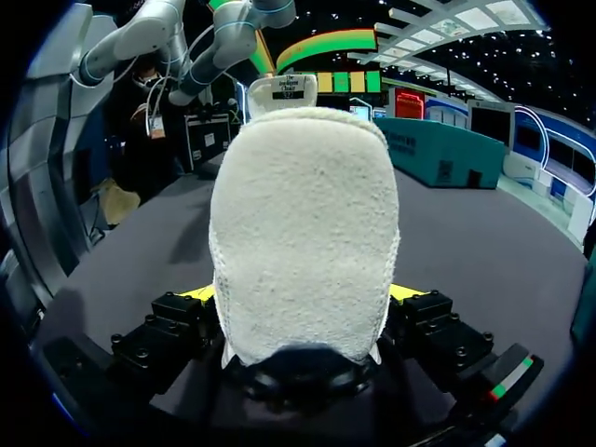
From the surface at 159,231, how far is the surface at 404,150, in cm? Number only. 54.3
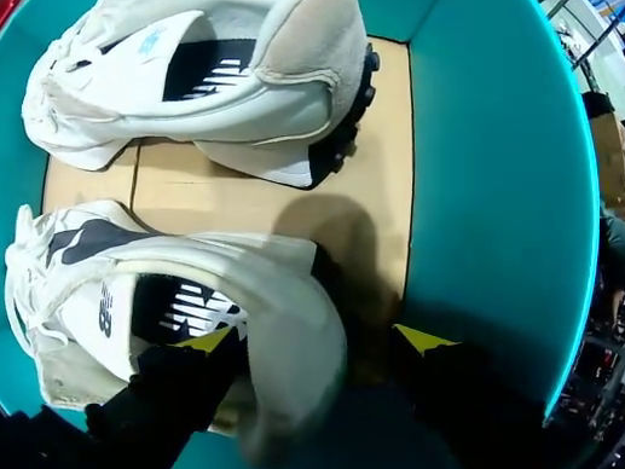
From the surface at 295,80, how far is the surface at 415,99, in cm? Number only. 14.0
